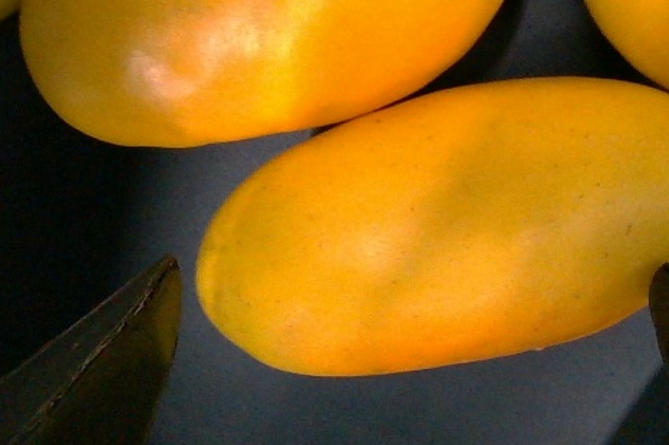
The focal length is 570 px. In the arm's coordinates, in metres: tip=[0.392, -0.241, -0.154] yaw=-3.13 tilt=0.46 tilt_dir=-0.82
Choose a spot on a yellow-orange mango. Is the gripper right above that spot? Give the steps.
Yellow-orange mango: at (468, 224)
Going straight down, the gripper lands at: (413, 281)
Gap right in the picture ≈ 0.008 m
Gap up in the picture ≈ 0.010 m
Picture right, in the arm's axes = (cos(yaw), sin(yaw)) = (cos(-3.13), sin(-3.13)) = (-1.000, -0.012)
Picture up, in the arm's axes = (-sin(yaw), cos(yaw)) = (0.012, -1.000)
Move = gap right × picture right + gap up × picture up = 0.008 × (-1.000, -0.012) + 0.010 × (0.012, -1.000) = (-0.008, -0.010) m
Goal = tip + move = (0.392, -0.241) + (-0.008, -0.010) = (0.384, -0.251) m
Length of the move = √((-0.008)² + (-0.010)²) = 0.013 m
Lined up (within 0.02 m)? 0.013 < 0.02, so yes
